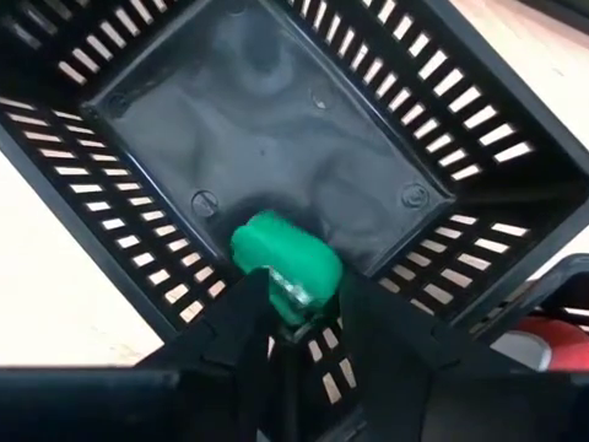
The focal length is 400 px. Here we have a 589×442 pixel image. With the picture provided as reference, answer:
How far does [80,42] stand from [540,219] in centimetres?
15.5

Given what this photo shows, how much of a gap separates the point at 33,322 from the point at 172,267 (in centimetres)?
7.5

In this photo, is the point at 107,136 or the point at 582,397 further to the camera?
the point at 107,136

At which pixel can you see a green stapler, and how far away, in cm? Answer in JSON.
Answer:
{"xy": [286, 257], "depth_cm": 12.7}

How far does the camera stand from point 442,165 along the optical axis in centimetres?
14.8

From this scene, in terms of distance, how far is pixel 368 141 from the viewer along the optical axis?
0.508 ft

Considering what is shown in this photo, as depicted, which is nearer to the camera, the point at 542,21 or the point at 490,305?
the point at 490,305

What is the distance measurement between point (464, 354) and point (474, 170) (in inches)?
3.48

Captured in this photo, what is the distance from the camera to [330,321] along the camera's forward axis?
0.13 metres

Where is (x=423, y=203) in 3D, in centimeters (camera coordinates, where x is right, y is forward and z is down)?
(4.9, 15.5, -0.7)

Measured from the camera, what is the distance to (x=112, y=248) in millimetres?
104

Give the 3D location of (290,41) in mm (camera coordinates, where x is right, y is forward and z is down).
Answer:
(-2, 154, -70)

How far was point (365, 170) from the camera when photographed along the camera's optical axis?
155mm

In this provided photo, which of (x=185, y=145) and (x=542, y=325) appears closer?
(x=542, y=325)

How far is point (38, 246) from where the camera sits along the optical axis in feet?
0.50

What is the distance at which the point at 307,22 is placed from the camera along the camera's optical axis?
5.90 inches

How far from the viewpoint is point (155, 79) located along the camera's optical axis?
5.98 inches

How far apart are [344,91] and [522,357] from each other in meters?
0.11
